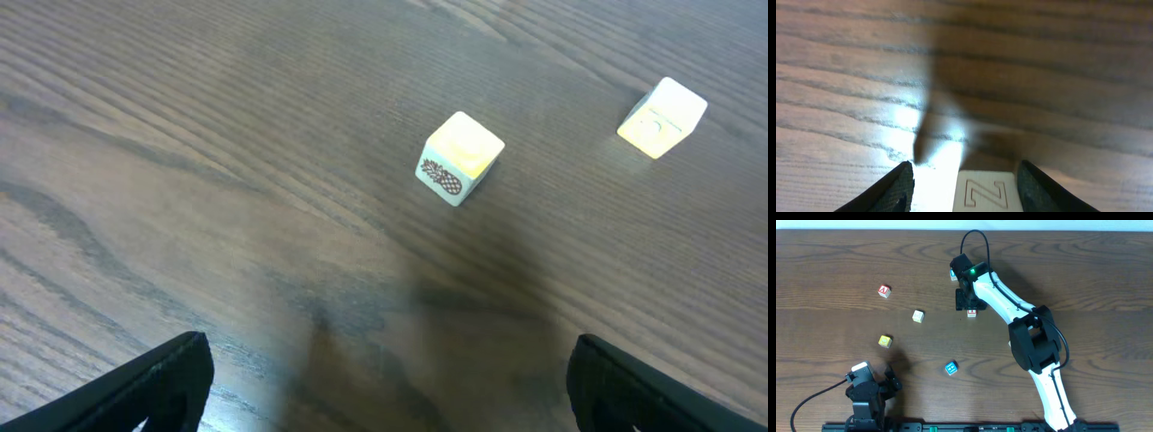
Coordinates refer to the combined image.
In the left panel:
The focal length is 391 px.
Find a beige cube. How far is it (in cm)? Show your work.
Position in the image: (662, 117)
Endpoints: (639, 101), (686, 136)
Apparent size = √((686 - 639)² + (136 - 101)²) = 59 px
True size ≈ 3.2 cm
Distance = focal length × true size / apparent size = 391 × 3.2 / 59 = 21.2 cm
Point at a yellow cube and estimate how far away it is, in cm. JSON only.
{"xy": [460, 159], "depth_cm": 18.2}
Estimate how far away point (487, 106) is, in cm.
23.9
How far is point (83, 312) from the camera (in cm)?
16.1
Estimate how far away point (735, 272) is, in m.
0.212
